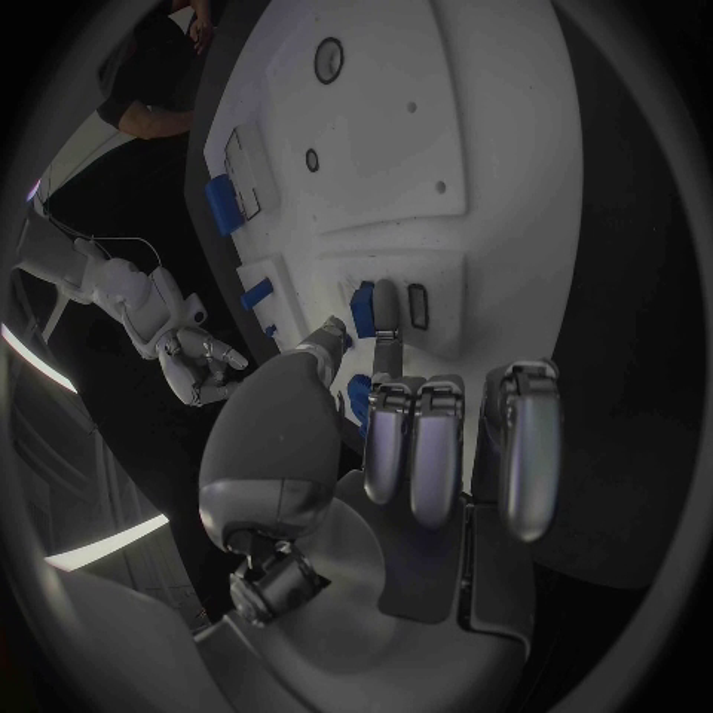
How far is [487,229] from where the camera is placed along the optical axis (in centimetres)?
7.5

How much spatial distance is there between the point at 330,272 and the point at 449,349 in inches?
3.85

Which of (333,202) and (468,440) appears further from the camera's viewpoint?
(468,440)

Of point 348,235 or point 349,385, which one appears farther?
point 349,385

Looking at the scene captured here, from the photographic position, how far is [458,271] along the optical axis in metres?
0.088

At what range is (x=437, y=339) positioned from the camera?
11.8 cm

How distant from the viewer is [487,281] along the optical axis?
0.287 ft

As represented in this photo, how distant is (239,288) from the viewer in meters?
0.385

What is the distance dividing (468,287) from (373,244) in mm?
62

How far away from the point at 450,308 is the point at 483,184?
0.052 m

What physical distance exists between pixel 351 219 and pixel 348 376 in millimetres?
157

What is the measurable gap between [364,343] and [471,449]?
12.5cm

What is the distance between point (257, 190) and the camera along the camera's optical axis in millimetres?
140

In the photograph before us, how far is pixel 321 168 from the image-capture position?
105mm

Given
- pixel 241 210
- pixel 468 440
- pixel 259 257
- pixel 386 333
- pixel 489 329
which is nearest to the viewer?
pixel 489 329

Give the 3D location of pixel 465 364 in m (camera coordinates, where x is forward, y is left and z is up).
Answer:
(0.122, -0.069, -0.003)

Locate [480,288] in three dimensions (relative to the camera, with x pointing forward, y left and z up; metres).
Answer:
(0.092, -0.062, 0.029)

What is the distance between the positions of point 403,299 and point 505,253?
0.202 feet

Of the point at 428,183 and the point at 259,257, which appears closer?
the point at 428,183

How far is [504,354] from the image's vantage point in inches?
3.90

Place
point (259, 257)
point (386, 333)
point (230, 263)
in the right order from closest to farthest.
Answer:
point (386, 333), point (259, 257), point (230, 263)

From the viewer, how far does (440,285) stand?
99 millimetres

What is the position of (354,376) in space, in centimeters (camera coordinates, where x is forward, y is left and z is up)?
(22.2, 0.6, -1.6)
